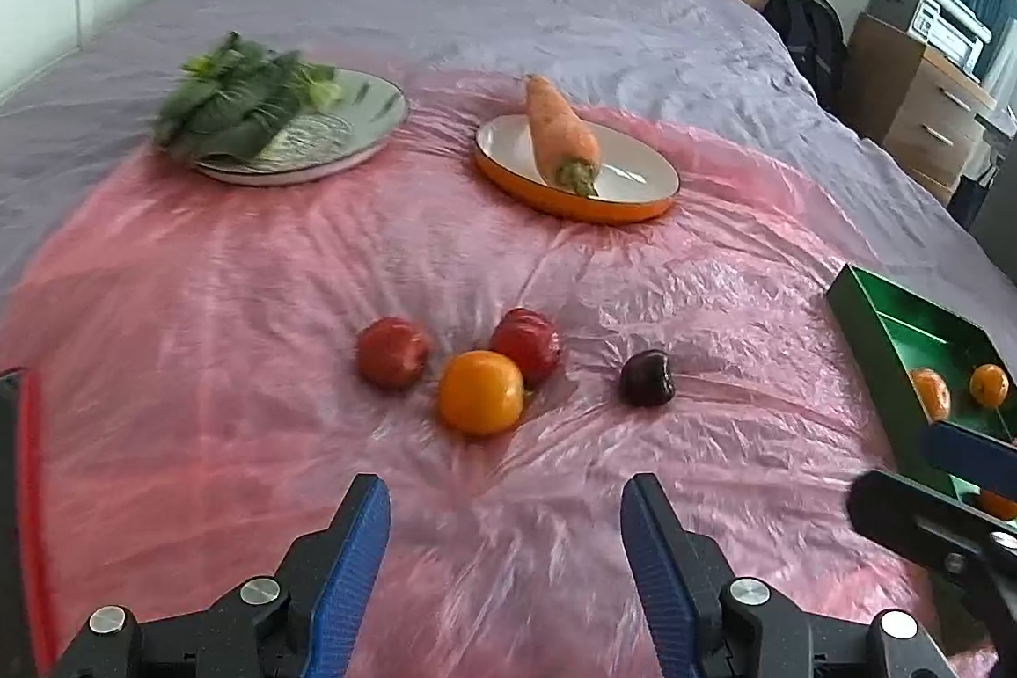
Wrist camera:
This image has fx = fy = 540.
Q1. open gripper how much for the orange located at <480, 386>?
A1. 0.036 meters

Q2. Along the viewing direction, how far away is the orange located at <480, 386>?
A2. 0.227 meters

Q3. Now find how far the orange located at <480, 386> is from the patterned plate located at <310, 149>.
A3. 0.283 meters

